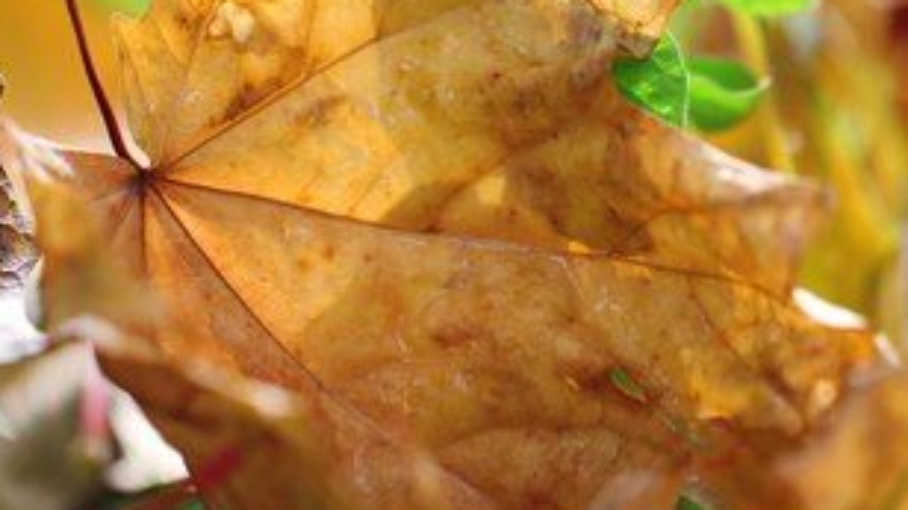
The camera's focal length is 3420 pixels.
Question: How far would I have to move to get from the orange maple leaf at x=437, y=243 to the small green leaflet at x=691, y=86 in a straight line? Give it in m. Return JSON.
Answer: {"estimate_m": 0.044}

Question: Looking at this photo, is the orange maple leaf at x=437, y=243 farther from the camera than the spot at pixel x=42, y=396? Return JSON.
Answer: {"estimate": false}

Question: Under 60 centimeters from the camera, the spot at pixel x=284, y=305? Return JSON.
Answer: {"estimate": true}

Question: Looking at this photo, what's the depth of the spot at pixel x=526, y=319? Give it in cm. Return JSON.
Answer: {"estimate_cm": 34.2}

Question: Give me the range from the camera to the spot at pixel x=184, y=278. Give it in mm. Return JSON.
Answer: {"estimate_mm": 345}

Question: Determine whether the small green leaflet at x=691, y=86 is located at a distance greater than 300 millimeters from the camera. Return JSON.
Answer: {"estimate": true}

